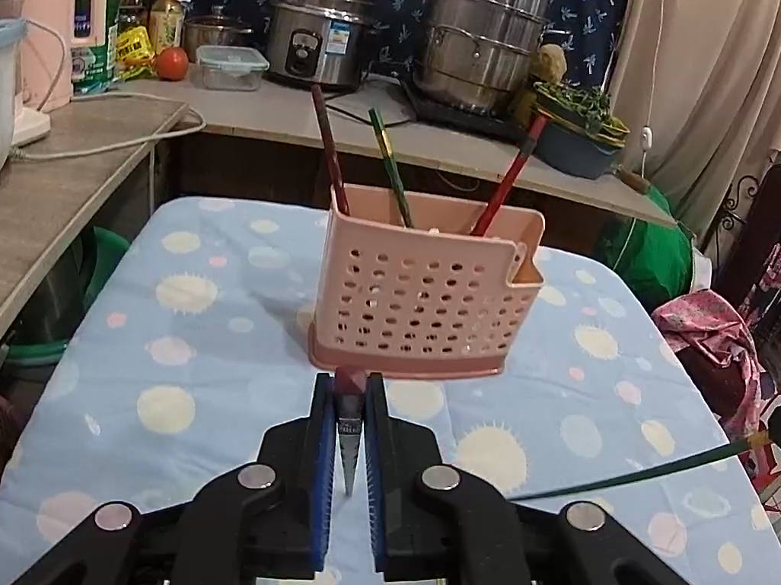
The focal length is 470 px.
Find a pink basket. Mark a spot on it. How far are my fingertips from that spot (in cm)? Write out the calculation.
Where the fingertips would meet: at (348, 385), depth: about 13.1 cm
Pink basket: at (416, 296), depth: about 35.5 cm
Ahead = object depth - fingertip depth = 35.5 - 13.1 = 22.4 cm
Right of the fingertips: about 5.1 cm
Down from the fingertips: about -1.0 cm
Total distance = sqrt(ahead^2 + right^2 + down^2) = sqrt(22.4^2 + 5.1^2 + (-1.0)^2) = 23.0 cm
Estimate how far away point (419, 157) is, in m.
0.80
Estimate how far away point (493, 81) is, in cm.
92.3
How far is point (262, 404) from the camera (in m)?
0.35
